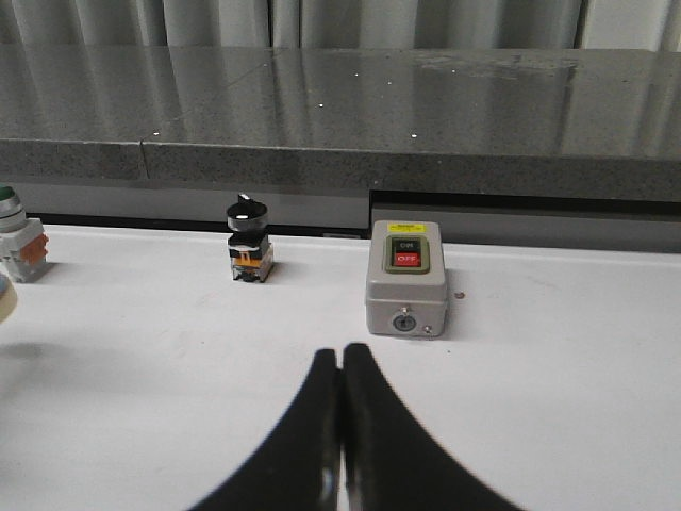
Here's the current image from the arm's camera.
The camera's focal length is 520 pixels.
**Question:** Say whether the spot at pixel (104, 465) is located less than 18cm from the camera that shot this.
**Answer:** Nope

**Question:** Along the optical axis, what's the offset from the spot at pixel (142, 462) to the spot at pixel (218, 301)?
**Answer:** About 14.0cm

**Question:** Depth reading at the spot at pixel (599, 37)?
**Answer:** About 99.8cm

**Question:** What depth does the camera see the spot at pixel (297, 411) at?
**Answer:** About 8.5cm

